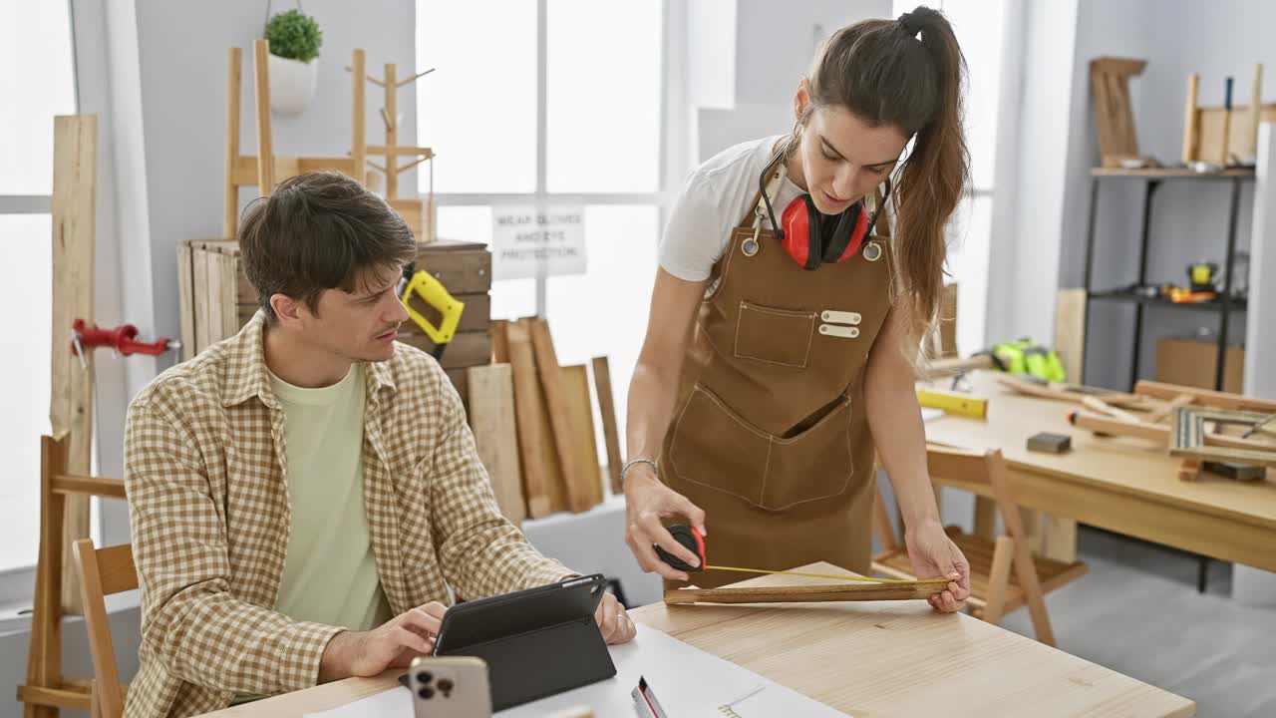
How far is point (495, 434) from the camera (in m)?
2.729
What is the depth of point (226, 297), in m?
2.232
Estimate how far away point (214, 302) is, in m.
2.314
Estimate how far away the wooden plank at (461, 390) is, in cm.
263.0
